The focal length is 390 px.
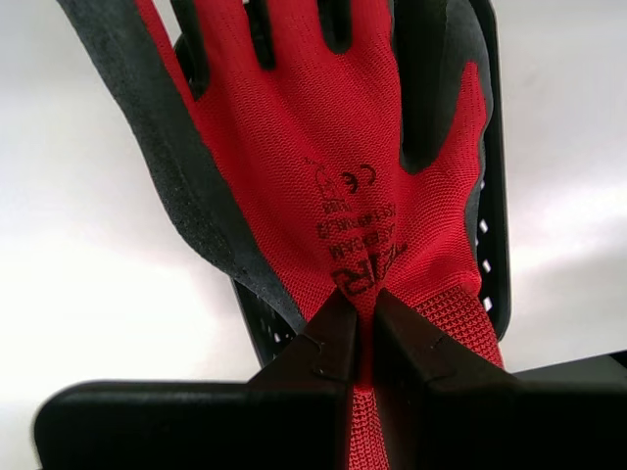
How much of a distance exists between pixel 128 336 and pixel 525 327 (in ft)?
0.969

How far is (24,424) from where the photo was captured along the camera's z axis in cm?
24.8

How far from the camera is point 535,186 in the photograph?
0.892ft

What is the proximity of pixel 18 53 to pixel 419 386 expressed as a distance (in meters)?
0.245

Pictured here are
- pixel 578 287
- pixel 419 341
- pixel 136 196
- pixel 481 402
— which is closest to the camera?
pixel 481 402

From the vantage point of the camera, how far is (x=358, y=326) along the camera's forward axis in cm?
8.4

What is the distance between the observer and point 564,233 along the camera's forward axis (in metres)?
0.287

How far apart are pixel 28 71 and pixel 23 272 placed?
114mm

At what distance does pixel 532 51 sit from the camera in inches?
9.65

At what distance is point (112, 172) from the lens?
0.222 metres

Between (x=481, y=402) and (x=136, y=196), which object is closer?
(x=481, y=402)

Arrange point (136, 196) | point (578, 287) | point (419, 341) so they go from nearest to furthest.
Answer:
1. point (419, 341)
2. point (136, 196)
3. point (578, 287)

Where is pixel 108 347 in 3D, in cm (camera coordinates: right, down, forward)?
(-13.3, 7.3, 24.7)

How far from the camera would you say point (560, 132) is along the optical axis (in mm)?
264

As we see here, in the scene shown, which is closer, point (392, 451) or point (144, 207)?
point (392, 451)

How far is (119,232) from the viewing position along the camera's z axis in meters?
0.231

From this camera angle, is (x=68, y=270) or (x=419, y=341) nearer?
(x=419, y=341)

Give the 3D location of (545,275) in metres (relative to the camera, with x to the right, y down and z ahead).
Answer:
(0.178, 0.032, 0.294)

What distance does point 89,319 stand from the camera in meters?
0.241

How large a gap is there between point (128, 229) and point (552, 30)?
0.963 ft

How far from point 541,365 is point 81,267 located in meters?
0.354

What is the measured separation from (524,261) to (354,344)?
0.864ft

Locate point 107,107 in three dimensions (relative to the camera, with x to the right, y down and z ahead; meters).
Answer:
(-0.115, -0.071, 0.213)
